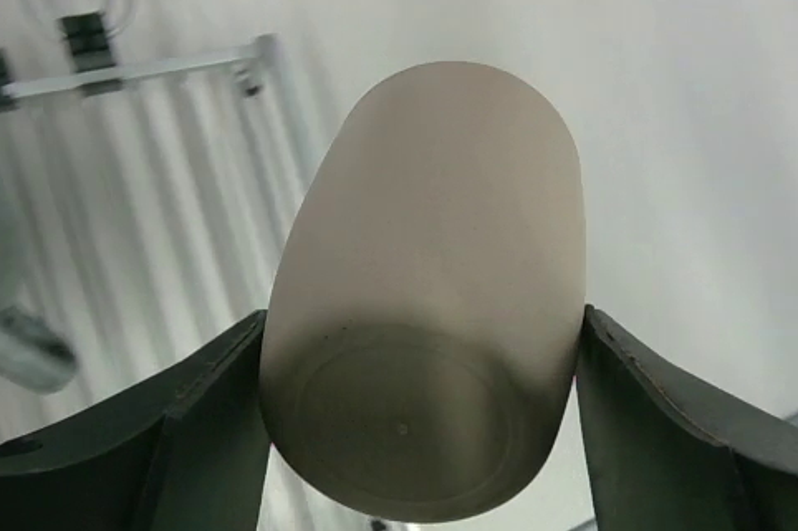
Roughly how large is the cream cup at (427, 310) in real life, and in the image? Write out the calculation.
True span ≈ 10.9 cm
Opposite edges: (384, 518), (480, 65)
Span in pixels = √((480 - 384)² + (518 - 65)²) = 463 px
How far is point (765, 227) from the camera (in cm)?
56.2
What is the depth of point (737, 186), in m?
0.55
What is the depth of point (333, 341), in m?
0.11
